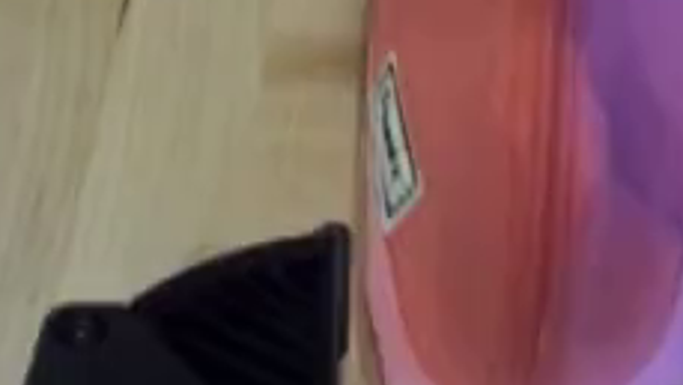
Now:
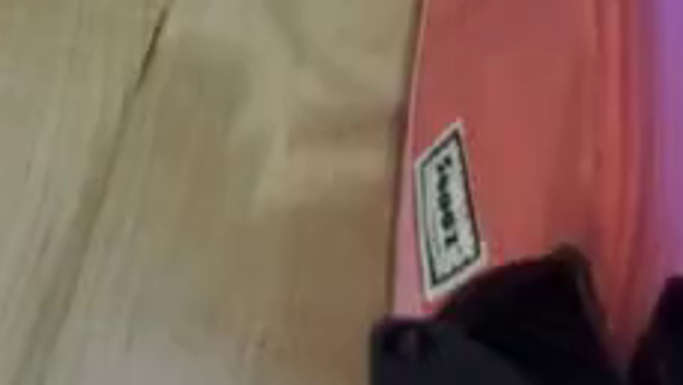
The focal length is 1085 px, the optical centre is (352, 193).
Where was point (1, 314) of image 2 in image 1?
[4, 271]
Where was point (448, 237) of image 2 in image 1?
[393, 168]
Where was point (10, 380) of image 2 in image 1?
[17, 332]
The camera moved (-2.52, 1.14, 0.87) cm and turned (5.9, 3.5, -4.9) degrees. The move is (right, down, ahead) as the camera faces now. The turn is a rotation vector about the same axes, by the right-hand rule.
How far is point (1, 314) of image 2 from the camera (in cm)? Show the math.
In image 1: (4, 271)
Lens distortion: small
With the camera's turn undone = (4, 271) rotated by (-5.9, -3.5, 4.9) degrees = (-86, 353)
Shift in x = -86 - 1 = -87 px
Pixels from centre = -86 - 352 = -438 px
Depth = (focal length × move right - pixels from centre × move ahead) / shift = (1085 × (-2.52) - (-438) × 0.87) / (-87) = (-2734.2 - (-381.06)) / (-87) = -2353.14 / (-87) = 27.0 cm
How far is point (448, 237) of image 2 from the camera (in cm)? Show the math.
In image 1: (393, 168)
Lens distortion: small
With the camera's turn undone = (393, 168) rotated by (-5.9, -3.5, 4.9) degrees = (324, 281)
Shift in x = 324 - 448 = -124 px
Pixels from centre = 324 - 352 = -28 px
Depth = (focal length × move right - pixels from centre × move ahead) / shift = (1085 × (-2.52) - (-28) × 0.87) / (-124) = (-2734.2 - (-24.36)) / (-124) = -2709.84 / (-124) = 21.9 cm
